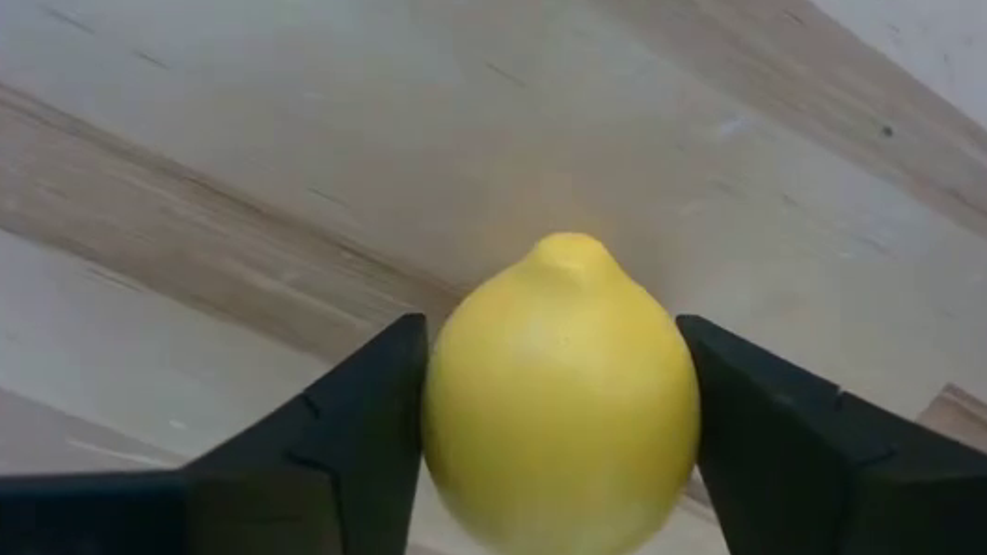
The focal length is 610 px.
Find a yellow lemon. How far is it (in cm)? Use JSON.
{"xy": [559, 416], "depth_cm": 8.2}
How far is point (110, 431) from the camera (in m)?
0.11
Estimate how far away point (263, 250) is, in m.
0.10
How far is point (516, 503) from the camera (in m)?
0.08
